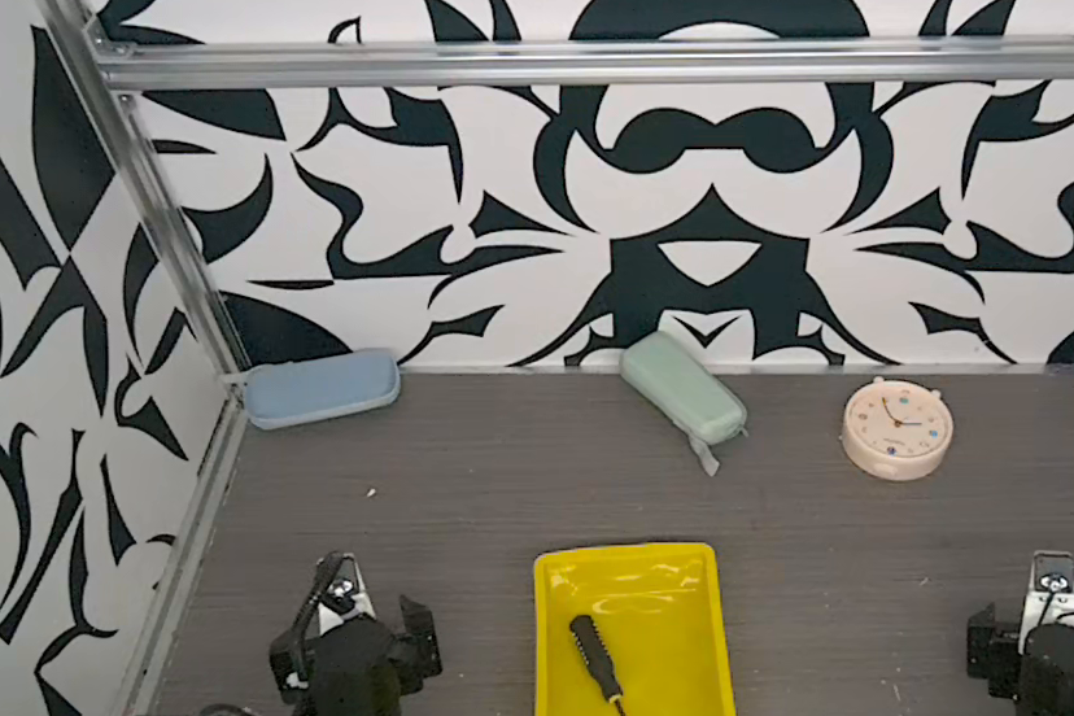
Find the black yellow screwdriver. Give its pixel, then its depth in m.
(590, 647), 0.962 m
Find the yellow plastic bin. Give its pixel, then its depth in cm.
(654, 611), 103.1 cm
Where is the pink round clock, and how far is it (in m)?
(894, 431), 1.143 m
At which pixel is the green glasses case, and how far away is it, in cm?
(708, 417), 115.4 cm
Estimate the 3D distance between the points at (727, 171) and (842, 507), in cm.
39.7
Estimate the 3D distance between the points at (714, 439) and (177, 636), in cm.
62.0
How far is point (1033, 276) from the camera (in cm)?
117.6
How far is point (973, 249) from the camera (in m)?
1.156
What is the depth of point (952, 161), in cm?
105.9
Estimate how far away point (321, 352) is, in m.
1.229
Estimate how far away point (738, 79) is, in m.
0.991
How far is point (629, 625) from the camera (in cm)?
101.6
